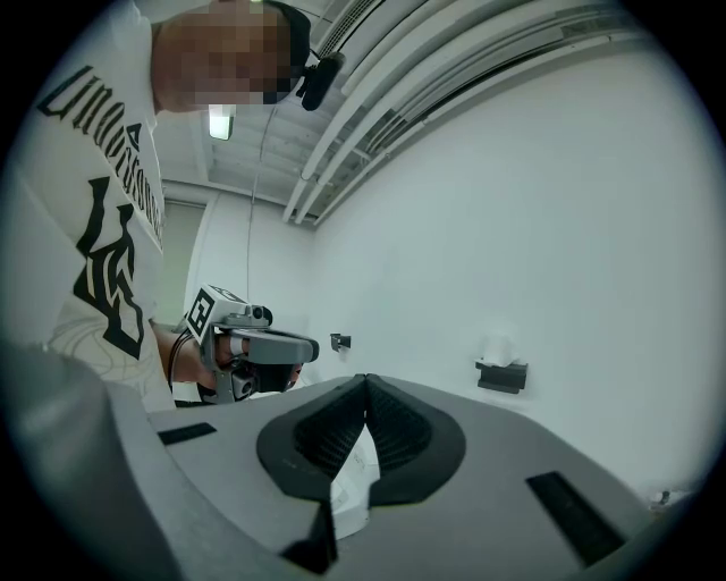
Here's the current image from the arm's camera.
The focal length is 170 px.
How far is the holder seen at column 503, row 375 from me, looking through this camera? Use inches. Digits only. 17.8
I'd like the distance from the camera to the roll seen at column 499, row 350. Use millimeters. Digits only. 516
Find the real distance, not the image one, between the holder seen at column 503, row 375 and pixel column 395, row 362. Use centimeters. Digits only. 56.5
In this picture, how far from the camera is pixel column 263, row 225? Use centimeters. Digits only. 206.7
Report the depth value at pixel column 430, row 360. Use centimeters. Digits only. 74.8
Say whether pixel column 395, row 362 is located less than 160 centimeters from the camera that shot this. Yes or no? Yes.
